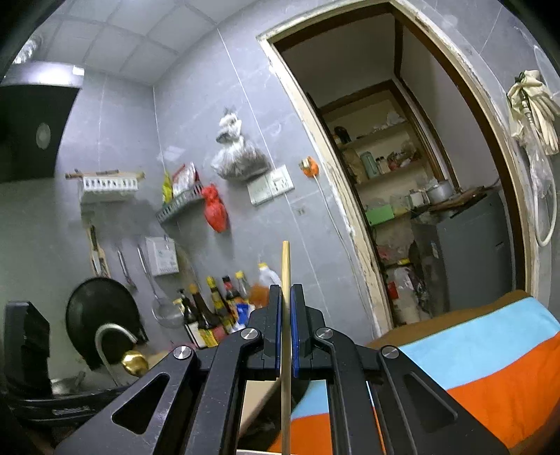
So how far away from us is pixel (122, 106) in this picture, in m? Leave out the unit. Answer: 0.795
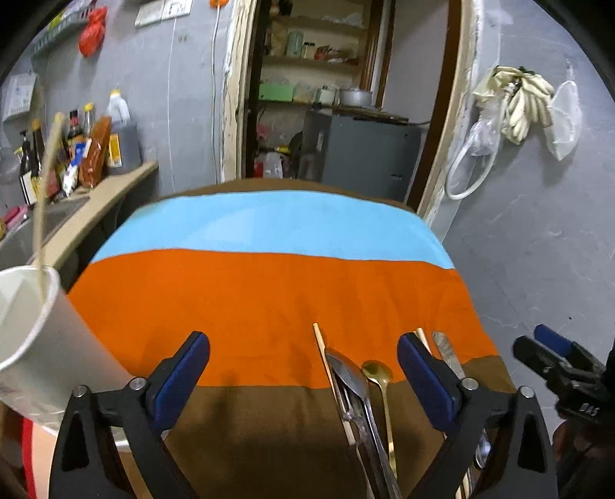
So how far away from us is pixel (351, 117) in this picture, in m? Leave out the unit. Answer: 0.860
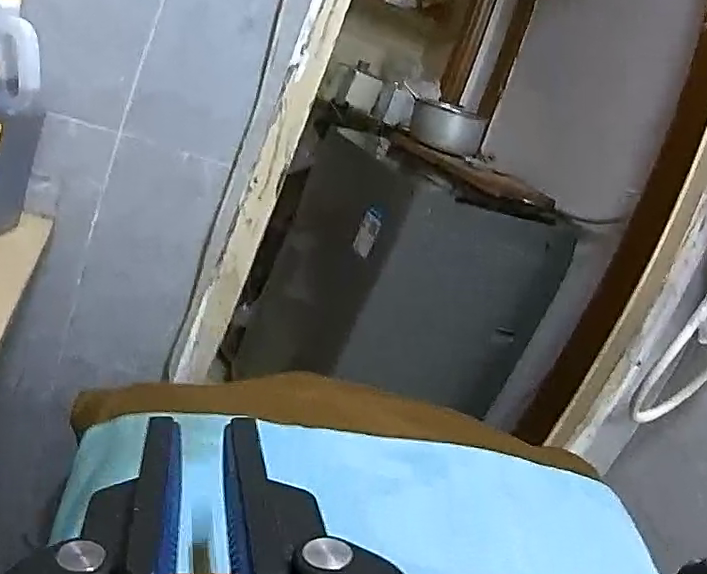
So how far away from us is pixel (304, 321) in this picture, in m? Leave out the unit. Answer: 1.479
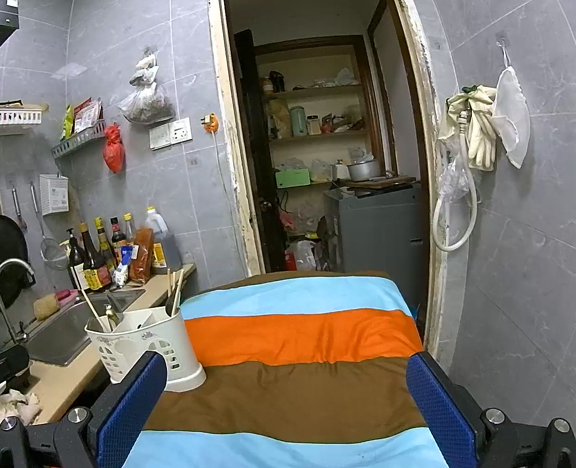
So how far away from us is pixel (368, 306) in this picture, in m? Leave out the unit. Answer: 0.568
